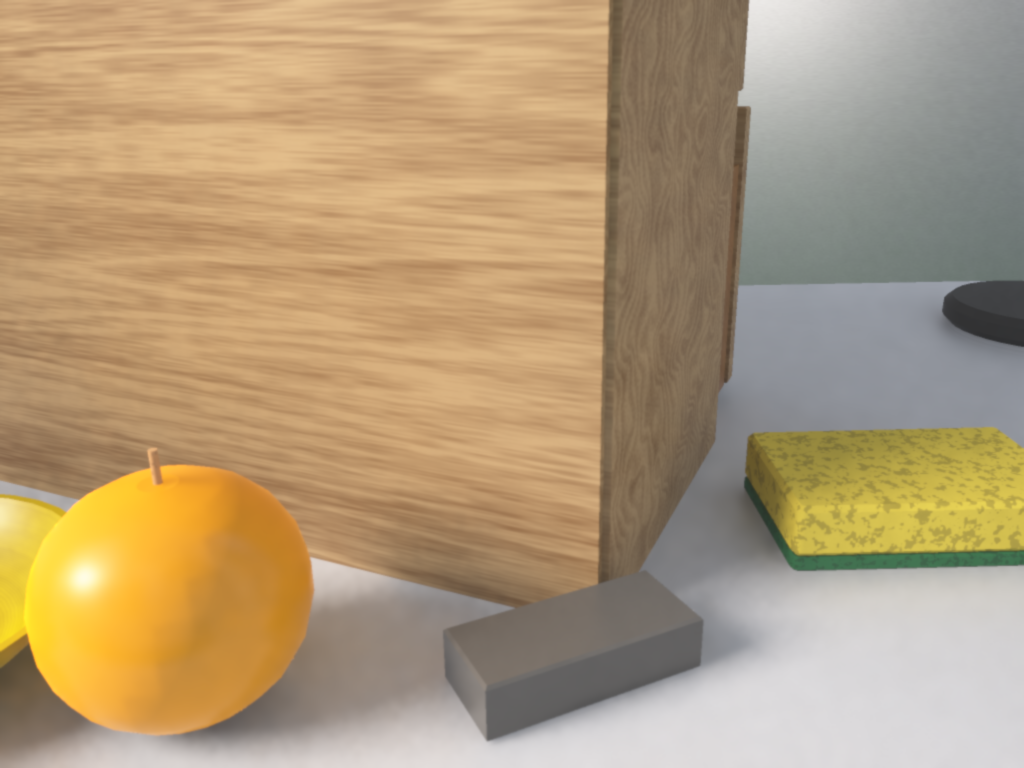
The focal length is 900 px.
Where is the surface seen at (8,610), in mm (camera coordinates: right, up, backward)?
(-172, -78, -308)

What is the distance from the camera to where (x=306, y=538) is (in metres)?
0.347

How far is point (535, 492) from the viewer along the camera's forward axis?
0.296 m

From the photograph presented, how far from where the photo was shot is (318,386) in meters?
0.320

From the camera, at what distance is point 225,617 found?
0.760 ft

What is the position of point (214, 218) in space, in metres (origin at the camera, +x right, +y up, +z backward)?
(-0.104, 0.058, -0.315)

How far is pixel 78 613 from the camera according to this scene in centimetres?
22.5

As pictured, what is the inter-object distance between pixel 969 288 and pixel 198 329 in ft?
1.792

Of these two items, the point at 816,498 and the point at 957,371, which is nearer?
the point at 816,498

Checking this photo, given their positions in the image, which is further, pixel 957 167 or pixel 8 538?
pixel 957 167

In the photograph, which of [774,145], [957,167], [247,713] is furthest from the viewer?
[774,145]

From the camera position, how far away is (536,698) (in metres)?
0.256

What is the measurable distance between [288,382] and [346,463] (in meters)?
0.036

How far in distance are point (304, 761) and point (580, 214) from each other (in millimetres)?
171

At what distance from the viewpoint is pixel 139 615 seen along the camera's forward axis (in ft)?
0.735

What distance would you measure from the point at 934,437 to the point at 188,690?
12.08 inches

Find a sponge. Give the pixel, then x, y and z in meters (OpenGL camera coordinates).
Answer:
(890, 497), at (0.139, -0.042, -0.331)

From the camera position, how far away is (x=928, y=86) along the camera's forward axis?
111.67 inches
